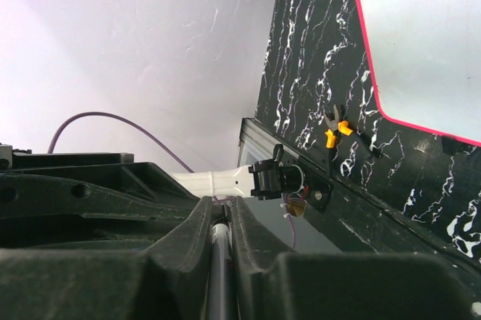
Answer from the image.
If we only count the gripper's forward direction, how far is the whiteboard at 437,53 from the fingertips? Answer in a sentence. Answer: In the pointing direction, the distance still to close between the jaws and the whiteboard at 437,53 is 20.9 cm.
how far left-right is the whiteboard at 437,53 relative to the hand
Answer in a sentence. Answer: The side offset from the fingertips to the whiteboard at 437,53 works out to 24.2 cm right.
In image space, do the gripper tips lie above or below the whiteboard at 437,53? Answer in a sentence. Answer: In the picture, the gripper tips are below the whiteboard at 437,53.
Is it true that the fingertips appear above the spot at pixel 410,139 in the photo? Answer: No.
